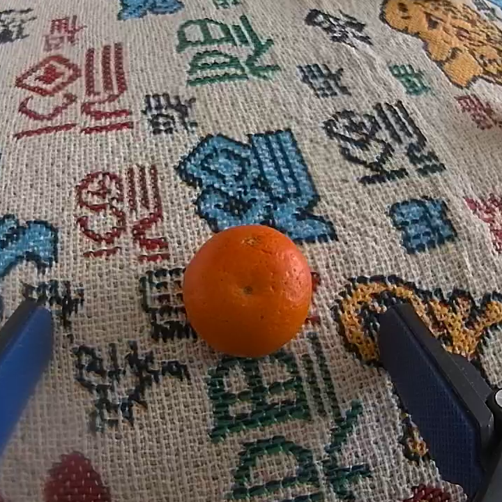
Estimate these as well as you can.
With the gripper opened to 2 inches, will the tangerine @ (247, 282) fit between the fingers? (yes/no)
Yes
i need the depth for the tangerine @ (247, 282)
3.8 inches
